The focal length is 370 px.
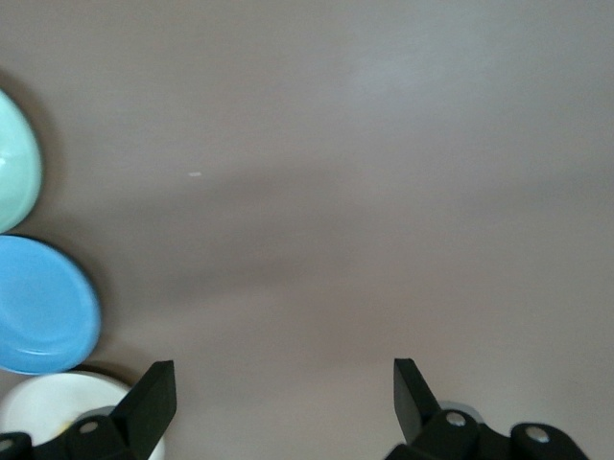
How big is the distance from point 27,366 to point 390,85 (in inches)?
23.22

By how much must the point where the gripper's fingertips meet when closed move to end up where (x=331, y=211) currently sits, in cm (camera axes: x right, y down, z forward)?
(3.7, -8.4, 28.4)

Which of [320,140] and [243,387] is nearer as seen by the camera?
[320,140]

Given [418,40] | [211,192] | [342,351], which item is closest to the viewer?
[418,40]

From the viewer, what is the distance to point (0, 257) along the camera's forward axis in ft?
1.549

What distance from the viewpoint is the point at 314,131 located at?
1.387 feet

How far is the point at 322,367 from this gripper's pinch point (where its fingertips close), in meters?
0.368

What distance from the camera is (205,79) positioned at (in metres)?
0.412

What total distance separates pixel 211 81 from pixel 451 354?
454 mm

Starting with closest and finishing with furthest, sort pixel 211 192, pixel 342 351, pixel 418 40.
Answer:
1. pixel 418 40
2. pixel 211 192
3. pixel 342 351

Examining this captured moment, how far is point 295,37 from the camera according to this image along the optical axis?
396mm

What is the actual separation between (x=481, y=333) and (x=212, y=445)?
1.381ft

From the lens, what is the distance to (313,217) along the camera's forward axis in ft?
1.478

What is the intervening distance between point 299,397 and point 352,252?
8.95 inches

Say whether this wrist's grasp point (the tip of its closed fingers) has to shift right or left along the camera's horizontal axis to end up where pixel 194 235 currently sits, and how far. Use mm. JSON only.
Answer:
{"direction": "left", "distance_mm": 133}

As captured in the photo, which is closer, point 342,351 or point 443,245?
point 443,245

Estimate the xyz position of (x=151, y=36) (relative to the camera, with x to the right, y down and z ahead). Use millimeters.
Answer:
(-173, -213, 402)

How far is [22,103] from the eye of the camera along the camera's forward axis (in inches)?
16.79

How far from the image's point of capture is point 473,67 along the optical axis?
0.397m

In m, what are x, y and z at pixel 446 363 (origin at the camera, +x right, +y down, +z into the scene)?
(0.185, 0.179, 0.499)

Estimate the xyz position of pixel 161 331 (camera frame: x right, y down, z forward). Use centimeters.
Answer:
(-20.1, 13.5, 50.2)

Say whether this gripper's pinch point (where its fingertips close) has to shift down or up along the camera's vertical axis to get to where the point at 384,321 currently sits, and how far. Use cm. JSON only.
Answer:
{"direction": "down", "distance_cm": 5.8}

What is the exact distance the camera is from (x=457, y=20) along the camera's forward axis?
15.17 inches

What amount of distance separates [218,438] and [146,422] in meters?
0.499

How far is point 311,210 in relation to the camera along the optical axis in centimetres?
44.8

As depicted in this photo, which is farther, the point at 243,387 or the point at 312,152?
the point at 243,387

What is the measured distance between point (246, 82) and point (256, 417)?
0.452m
